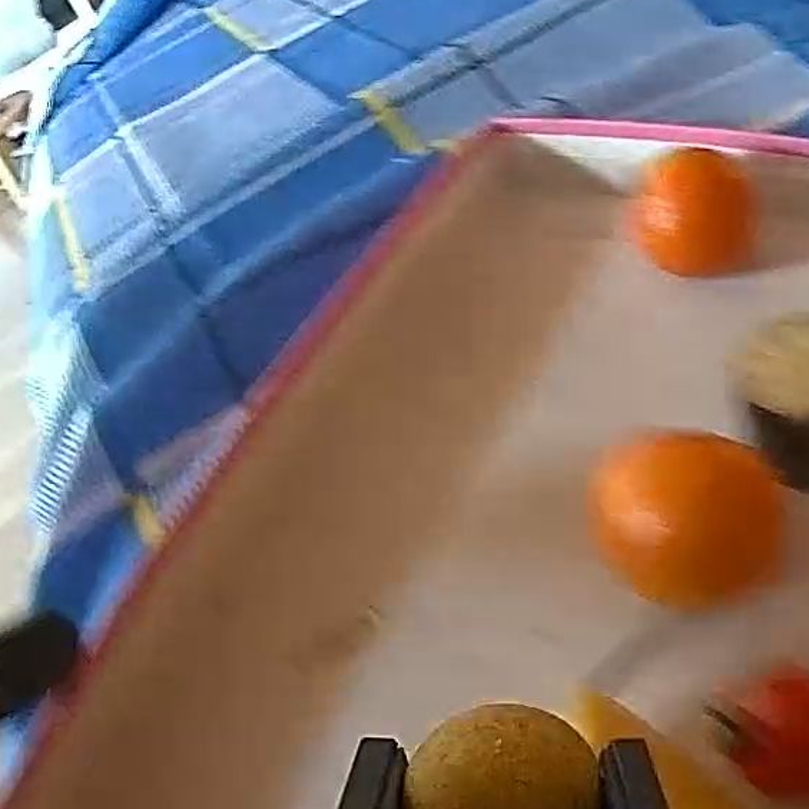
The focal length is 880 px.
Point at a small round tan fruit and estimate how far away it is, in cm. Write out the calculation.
Pixel: (499, 779)
Edges: (404, 800), (597, 800)
Apparent size = 597 − 404 = 193 px
Actual size ≈ 2.5 cm
Distance = focal length × actual size / apparent size = 880 × 2.5 / 193 = 11.4 cm
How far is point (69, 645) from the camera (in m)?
0.158
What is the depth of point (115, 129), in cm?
47.4
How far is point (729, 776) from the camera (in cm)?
17.1
